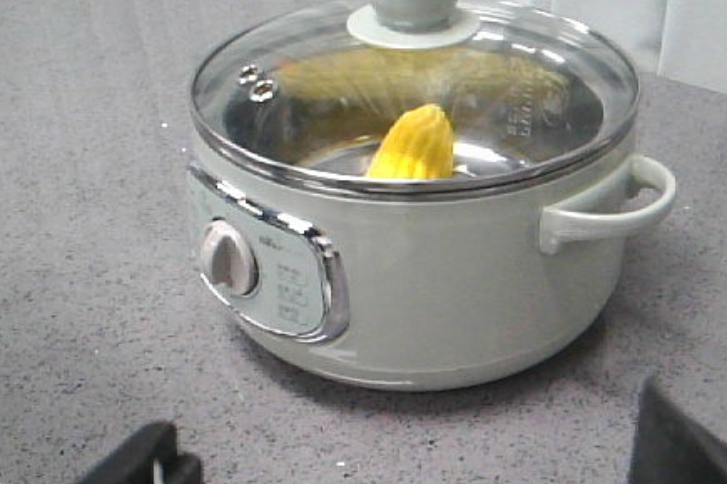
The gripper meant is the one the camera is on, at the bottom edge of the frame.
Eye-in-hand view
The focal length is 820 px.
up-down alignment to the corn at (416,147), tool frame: down by 3.9 centimeters
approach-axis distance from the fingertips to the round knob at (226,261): 27.9 centimeters
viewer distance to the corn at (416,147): 46.7 centimeters
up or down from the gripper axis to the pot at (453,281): down
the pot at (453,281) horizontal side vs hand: right
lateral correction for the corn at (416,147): right by 0.7 centimeters
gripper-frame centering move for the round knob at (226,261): left by 8.8 centimeters, down by 7.7 centimeters
